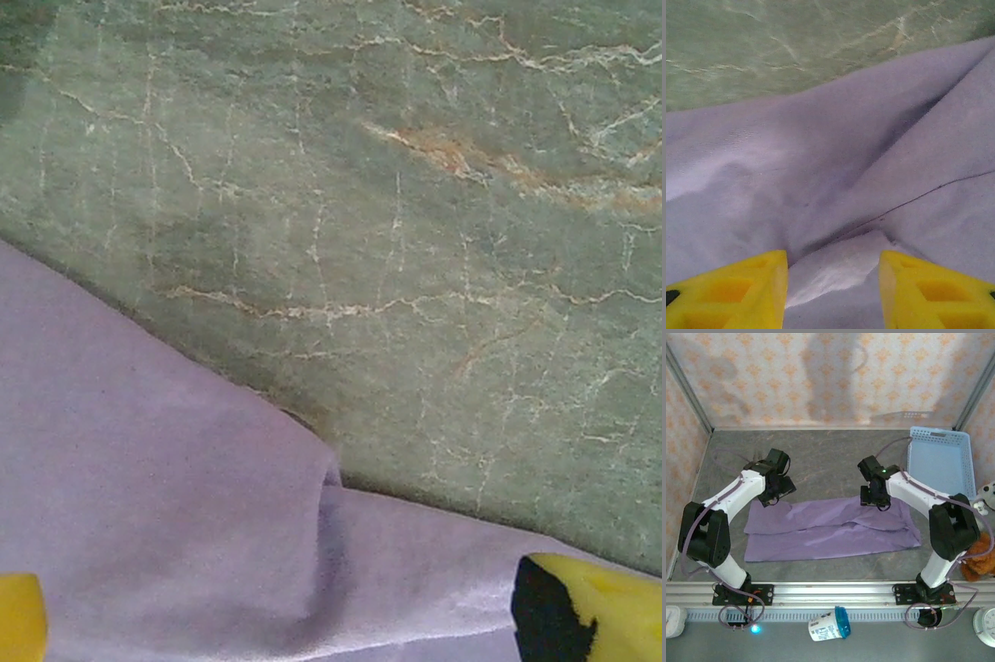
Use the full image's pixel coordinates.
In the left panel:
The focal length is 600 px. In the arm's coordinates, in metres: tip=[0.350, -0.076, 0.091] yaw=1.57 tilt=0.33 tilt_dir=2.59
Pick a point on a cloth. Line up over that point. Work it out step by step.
Cloth: pixel (93, 501)
Where the gripper would land: (229, 441)
Gap right in the image: about -0.039 m
Gap up in the image: about -0.015 m
Image right, in the arm's axes = (cos(yaw), sin(yaw)) = (cos(1.57), sin(1.57)) = (0.001, 1.000)
Image up, in the arm's axes = (-sin(yaw), cos(yaw)) = (-1.000, 0.001)
Move = gap right * image right + gap up * image up = -0.039 * (0.001, 1.000) + (-0.015) * (-1.000, 0.001) = (0.015, -0.039) m
New position = tip + move = (0.350, -0.076) + (0.015, -0.039) = (0.365, -0.115) m
Length of the move = sqrt(0.015^2 + (-0.039)^2) = 0.042 m
Lined up before the move (within 0.02 m)? 0.042 >= 0.02, so no
